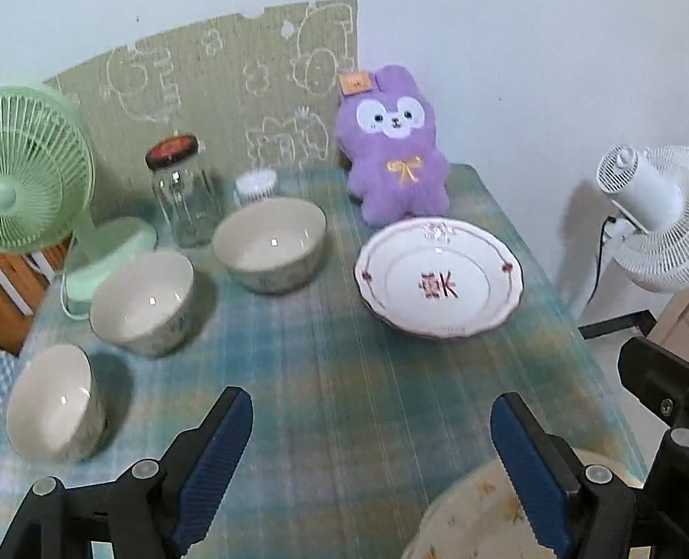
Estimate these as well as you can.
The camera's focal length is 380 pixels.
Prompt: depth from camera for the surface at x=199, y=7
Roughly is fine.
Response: 40 cm

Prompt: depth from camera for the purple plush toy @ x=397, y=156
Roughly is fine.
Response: 46 cm

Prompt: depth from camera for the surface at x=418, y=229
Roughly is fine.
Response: 45 cm

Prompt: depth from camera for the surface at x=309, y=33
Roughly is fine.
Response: 45 cm

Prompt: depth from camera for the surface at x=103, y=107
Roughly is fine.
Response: 46 cm

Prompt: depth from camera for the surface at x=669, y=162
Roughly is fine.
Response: 49 cm

